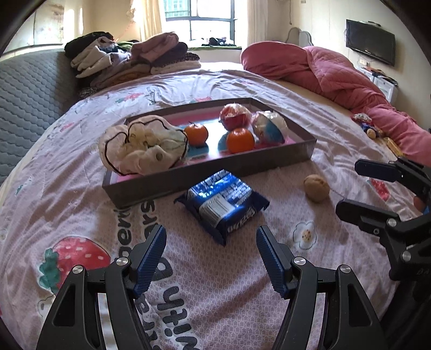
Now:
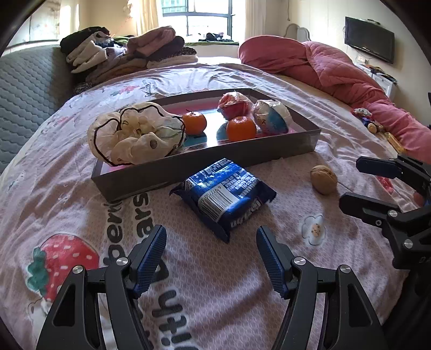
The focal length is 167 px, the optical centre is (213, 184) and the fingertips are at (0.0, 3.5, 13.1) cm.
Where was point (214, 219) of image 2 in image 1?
[213, 225]
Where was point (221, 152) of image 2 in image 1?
[220, 163]
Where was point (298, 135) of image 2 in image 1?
[294, 145]
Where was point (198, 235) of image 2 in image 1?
[199, 239]
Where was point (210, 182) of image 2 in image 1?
[210, 192]
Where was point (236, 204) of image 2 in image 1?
[232, 212]
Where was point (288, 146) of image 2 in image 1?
[284, 156]
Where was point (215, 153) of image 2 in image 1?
[215, 165]
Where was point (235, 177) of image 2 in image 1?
[232, 188]
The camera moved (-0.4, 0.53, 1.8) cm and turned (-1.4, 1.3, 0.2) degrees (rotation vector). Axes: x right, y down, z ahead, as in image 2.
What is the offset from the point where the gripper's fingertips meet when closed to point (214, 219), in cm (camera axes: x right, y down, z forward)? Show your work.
Match in image 1: (213, 225)
Lens distortion: small
Without the rotation = (213, 225) rotated by (1.4, -1.3, -0.2) degrees = (209, 221)
Shift in x = 209 - 214 = -5 px, too small to triangulate
Depth ≈ 12.0 cm
Right of the camera = (x - centre x) × depth / focal length = (214 - 213) × 12.0 / 167 = 0.1 cm
Down from the camera = (y - centre y) × depth / focal length = (219 - 184) × 12.0 / 167 = 2.5 cm
From the fingertips = (right, down, depth) - fingertips = (0.1, 2.5, 12.0) - (0.0, 3.5, 13.1) = (0.1, -1.0, -1.1) cm
If I closed now, would that point be between the fingertips? maybe
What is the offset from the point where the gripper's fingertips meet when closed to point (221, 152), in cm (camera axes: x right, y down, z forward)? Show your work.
Match in image 1: (220, 163)
Lens distortion: small
Without the rotation = (220, 163) rotated by (1.4, -1.3, -0.2) degrees = (216, 159)
Shift in y = 159 - 152 = 7 px, too small to triangulate
Depth ≈ 16.7 cm
Right of the camera = (x - centre x) × depth / focal length = (221 - 213) × 16.7 / 167 = 0.8 cm
Down from the camera = (y - centre y) × depth / focal length = (152 - 184) × 16.7 / 167 = -3.2 cm
From the fingertips = (right, down, depth) - fingertips = (0.8, -3.2, 16.7) - (0.0, 3.5, 13.1) = (0.8, -6.7, 3.6) cm
If I closed now, would that point be between the fingertips? no
